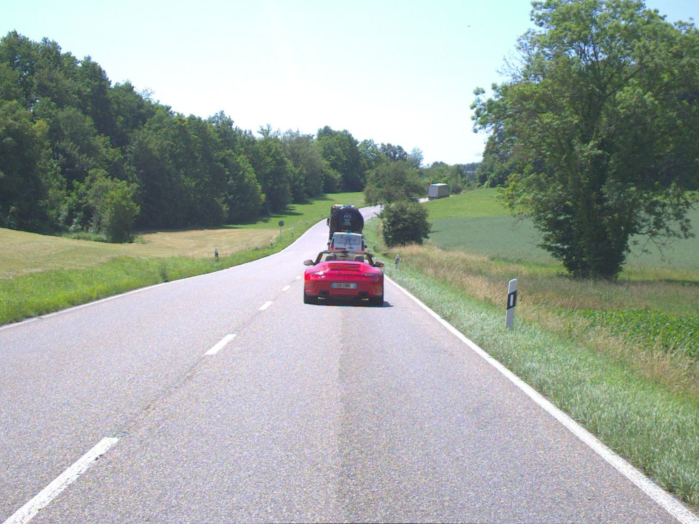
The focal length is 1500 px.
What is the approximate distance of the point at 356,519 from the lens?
822 centimetres

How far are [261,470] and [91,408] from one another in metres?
3.70

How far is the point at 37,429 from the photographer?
11.7 metres

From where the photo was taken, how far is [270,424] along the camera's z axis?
1229cm

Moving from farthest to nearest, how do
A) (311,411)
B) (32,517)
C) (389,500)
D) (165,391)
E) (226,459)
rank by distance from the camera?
1. (165,391)
2. (311,411)
3. (226,459)
4. (389,500)
5. (32,517)

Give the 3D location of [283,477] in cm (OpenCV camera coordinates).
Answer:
(-43, 138, 963)

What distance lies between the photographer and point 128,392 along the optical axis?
14499 mm

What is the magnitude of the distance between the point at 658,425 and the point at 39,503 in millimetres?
5180

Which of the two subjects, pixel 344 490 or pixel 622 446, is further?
pixel 622 446

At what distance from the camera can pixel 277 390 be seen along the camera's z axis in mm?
14964

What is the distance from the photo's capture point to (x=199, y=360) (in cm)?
1830

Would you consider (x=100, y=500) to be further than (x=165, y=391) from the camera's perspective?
No

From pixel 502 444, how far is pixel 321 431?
148 centimetres

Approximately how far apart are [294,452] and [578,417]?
3384mm

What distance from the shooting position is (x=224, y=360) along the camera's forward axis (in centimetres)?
1852

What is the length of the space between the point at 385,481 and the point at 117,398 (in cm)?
512

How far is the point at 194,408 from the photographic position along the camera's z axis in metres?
13.3

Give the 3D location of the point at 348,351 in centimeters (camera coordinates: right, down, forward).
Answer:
(-1, 120, 2022)

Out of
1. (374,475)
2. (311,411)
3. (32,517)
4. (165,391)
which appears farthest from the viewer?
(165,391)

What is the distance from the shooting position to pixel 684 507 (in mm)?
8727

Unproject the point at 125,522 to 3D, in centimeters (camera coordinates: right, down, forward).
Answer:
(-120, 139, 801)

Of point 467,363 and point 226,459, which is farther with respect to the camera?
point 467,363

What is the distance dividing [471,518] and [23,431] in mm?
4651
